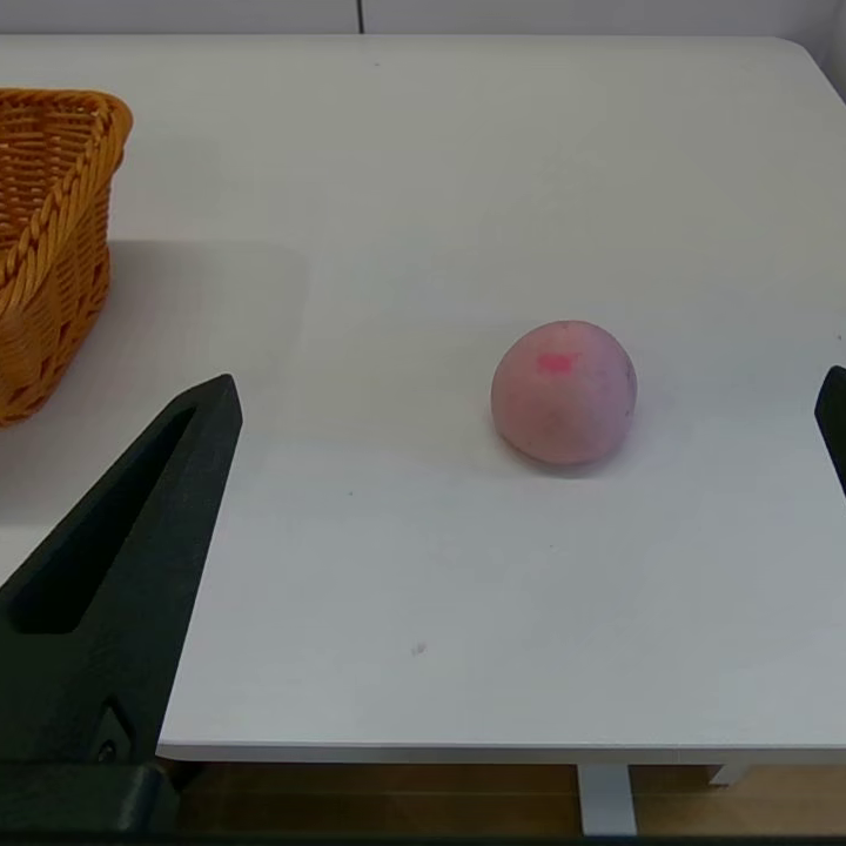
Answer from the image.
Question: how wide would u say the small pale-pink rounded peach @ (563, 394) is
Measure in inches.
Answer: 2.3 in

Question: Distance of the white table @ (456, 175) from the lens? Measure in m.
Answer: 0.454 m

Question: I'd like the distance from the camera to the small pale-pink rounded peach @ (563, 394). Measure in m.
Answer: 0.281 m

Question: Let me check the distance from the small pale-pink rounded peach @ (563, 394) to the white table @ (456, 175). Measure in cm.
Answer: 22.5 cm

